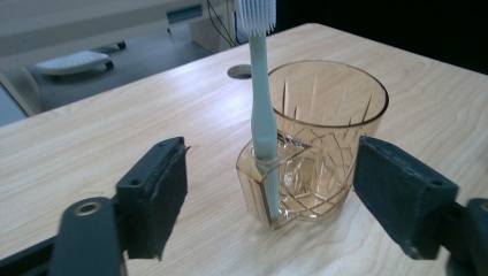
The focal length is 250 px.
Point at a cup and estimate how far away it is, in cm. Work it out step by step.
Location: (329, 98)
Edges: (277, 227), (338, 63)
Size in pixels = √((338 - 277)² + (227 - 63)²) = 175 px
Physical size ≈ 12.7 cm
Depth = focal length · physical size / size in pixels = 250 · 12.7 / 175 = 18.1 cm
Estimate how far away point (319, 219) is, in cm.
19.8
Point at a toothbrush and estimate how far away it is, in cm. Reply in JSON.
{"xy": [262, 135], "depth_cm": 11.9}
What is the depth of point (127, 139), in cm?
28.2
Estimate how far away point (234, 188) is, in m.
0.225
